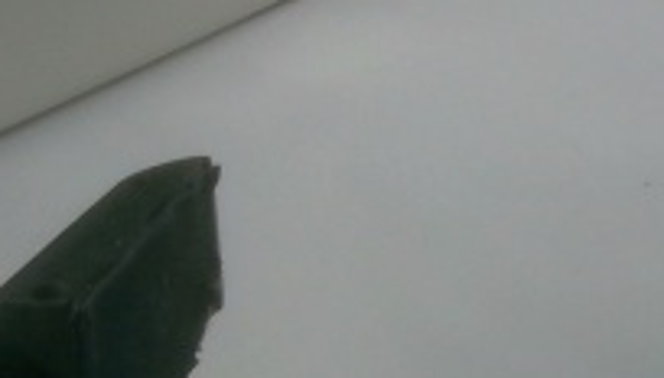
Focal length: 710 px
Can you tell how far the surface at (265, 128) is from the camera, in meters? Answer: roughly 0.340 m
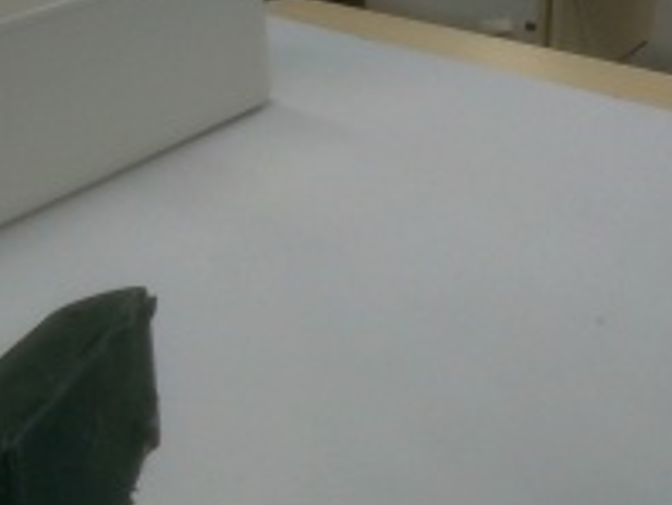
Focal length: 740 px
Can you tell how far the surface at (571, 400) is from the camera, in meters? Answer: roughly 0.246 m
